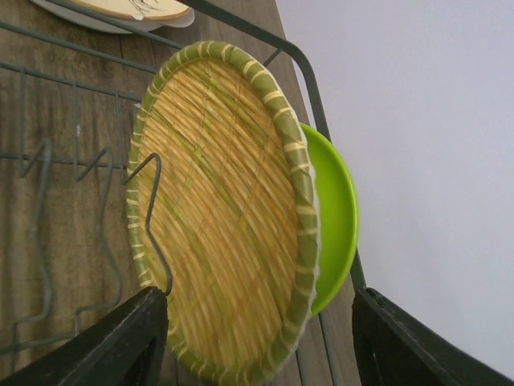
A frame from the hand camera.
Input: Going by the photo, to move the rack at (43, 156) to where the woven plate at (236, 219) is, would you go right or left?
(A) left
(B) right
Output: B
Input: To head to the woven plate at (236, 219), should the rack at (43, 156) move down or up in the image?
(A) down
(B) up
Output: A
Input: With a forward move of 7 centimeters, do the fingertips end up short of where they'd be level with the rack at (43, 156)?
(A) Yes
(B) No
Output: A
